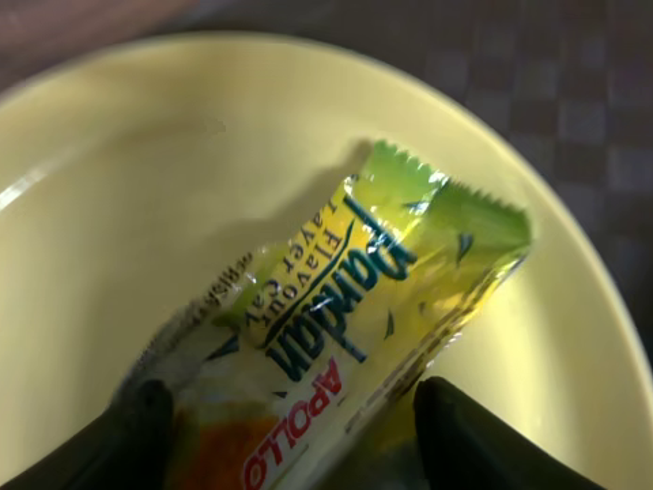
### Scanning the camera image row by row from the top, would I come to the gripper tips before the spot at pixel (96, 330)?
no

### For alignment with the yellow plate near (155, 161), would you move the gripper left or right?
left

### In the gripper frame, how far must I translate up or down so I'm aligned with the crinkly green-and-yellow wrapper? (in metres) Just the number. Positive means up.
0.015

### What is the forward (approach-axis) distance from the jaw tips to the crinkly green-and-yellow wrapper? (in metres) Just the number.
0.009

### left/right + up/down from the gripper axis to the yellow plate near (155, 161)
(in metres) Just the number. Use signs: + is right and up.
[-0.036, 0.040]

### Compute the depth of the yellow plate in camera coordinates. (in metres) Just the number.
0.121

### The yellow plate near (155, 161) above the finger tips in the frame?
yes

